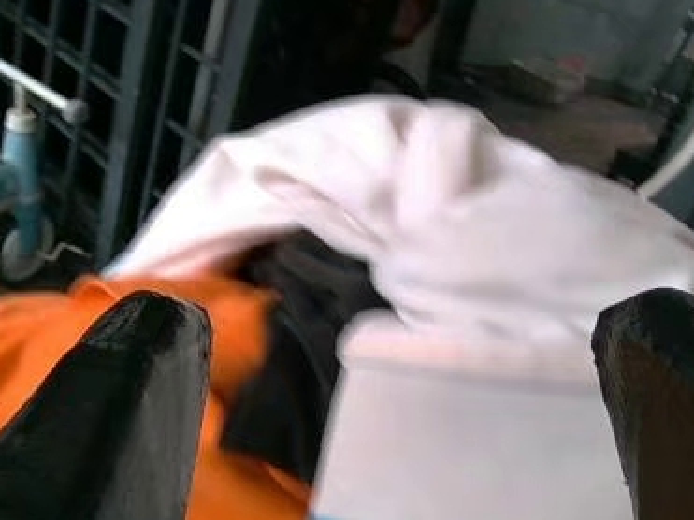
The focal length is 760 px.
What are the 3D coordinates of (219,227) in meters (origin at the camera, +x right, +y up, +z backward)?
(-0.048, 0.012, -0.286)

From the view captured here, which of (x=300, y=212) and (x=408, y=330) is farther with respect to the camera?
(x=300, y=212)

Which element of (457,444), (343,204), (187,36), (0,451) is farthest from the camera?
(187,36)

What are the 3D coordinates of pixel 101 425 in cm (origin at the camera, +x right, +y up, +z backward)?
(-2.2, -1.5, -6.6)

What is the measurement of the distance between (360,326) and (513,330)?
4.0 cm

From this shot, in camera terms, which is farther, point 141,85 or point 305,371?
point 141,85

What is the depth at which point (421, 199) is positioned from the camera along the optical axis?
0.753 ft

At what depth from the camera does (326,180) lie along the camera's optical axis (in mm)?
262

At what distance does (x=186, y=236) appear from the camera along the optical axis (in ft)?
0.97

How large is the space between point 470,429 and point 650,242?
7.7cm

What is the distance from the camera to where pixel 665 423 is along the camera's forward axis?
8.3 centimetres

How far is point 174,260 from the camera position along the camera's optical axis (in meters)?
0.29

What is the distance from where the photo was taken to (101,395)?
7.0cm

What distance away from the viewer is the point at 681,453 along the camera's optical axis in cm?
7.9

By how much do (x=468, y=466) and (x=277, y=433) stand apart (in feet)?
0.21

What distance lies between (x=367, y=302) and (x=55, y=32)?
4.465ft

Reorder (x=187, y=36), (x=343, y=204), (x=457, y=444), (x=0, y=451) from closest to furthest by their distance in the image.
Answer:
(x=0, y=451) < (x=457, y=444) < (x=343, y=204) < (x=187, y=36)

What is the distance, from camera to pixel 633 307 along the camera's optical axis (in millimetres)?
98

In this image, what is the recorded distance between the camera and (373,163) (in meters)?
0.25

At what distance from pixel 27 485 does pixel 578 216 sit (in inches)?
7.09

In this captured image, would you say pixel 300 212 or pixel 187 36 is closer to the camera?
pixel 300 212

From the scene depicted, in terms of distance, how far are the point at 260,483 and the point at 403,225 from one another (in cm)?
8.6

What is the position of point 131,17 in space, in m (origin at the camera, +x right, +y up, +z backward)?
(-0.354, 0.397, -1.257)
